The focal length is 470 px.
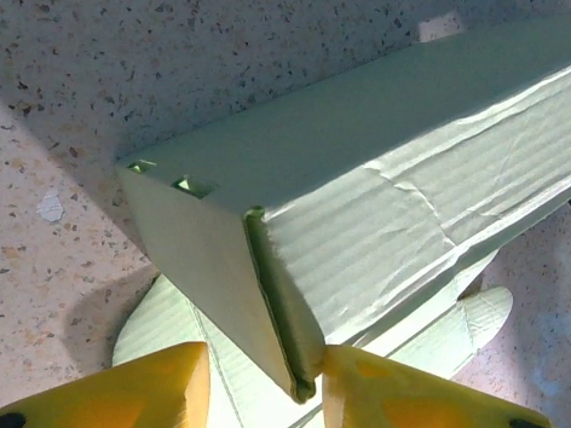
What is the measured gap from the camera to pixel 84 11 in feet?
0.47

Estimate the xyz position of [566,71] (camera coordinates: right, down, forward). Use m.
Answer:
(0.069, -0.035, 0.118)

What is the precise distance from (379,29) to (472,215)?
0.424 feet

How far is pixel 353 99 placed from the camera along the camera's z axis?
0.482 feet

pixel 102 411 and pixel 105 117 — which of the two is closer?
pixel 102 411

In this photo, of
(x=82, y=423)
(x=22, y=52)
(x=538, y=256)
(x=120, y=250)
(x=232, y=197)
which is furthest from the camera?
(x=538, y=256)

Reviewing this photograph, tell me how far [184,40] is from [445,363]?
224mm

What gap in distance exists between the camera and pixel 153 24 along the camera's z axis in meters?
0.16

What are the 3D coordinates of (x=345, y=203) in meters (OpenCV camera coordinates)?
(0.011, -0.002, 0.089)

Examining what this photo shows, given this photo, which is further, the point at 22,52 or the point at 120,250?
the point at 120,250

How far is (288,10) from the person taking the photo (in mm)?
184

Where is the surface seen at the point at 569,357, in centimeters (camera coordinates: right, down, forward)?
(20.5, 10.4, 35.5)

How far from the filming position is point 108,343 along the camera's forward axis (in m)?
0.17

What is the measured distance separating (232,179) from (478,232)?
0.194 ft

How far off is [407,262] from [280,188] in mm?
33

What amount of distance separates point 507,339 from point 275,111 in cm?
23.4

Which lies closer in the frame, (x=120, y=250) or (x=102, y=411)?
(x=102, y=411)

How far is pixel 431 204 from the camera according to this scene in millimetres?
102

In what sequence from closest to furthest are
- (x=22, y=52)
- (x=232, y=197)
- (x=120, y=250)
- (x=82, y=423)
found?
(x=82, y=423) → (x=232, y=197) → (x=22, y=52) → (x=120, y=250)

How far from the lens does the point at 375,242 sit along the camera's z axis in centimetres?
9.5

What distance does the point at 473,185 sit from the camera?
10.9 cm

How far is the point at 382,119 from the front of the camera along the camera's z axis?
0.380 ft

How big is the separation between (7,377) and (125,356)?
39 mm
